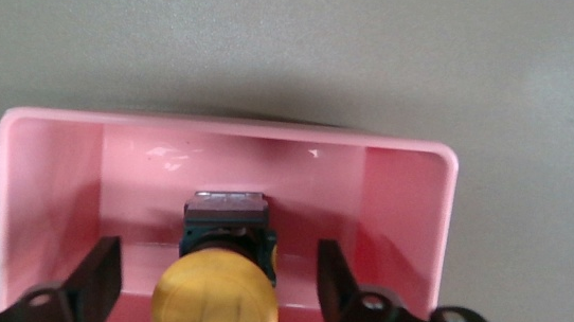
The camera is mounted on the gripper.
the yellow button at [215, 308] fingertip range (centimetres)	4.3
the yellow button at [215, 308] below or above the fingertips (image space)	below
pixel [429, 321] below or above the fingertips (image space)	below
